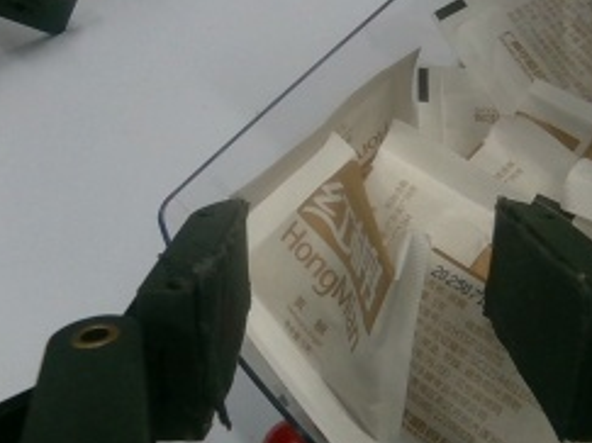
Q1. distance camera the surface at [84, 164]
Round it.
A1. ~23cm

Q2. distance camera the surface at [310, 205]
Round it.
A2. ~13cm

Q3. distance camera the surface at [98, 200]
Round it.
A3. ~22cm

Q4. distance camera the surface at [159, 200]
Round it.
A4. ~21cm

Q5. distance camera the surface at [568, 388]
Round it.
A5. ~7cm

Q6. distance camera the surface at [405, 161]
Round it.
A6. ~13cm

